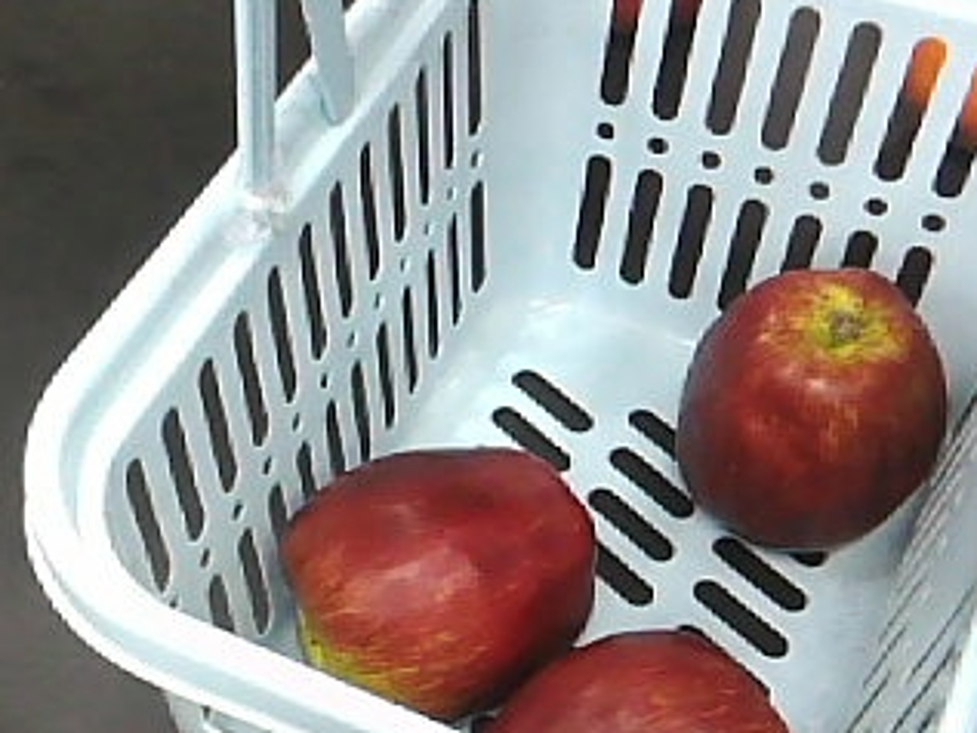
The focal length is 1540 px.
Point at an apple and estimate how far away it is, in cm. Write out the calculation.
Pixel: (818, 395)
Opposite edges: (711, 509), (911, 308)
Size in pixels = √((911 - 711)² + (509 - 308)²) = 284 px
True size ≈ 7.4 cm
Depth = focal length × true size / size in pixels = 1540 × 7.4 / 284 = 40.1 cm
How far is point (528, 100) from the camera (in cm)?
45.0
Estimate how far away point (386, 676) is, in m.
0.379
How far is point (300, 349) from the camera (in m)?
0.389
